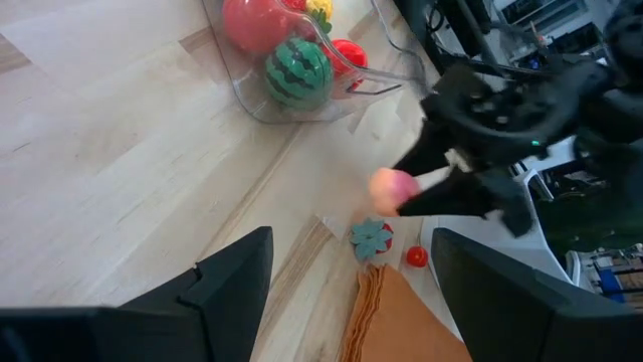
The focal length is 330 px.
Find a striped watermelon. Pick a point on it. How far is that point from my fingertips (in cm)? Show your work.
Where the fingertips would meet: pixel (354, 241), depth ≈ 11.0 cm
Striped watermelon: pixel (299, 68), depth ≈ 25.4 cm
Ahead = object depth - fingertip depth = 25.4 - 11.0 = 14.4 cm
Right of the fingertips ≈ -2.9 cm
Down from the fingertips ≈ -10.9 cm
Straight-line distance = √(ahead² + right² + down²) = √(14.4² + (-2.9)² + (-10.9)²) = 18.3 cm
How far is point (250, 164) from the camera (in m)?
0.23
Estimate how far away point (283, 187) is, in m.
0.25
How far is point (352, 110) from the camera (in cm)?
34.1
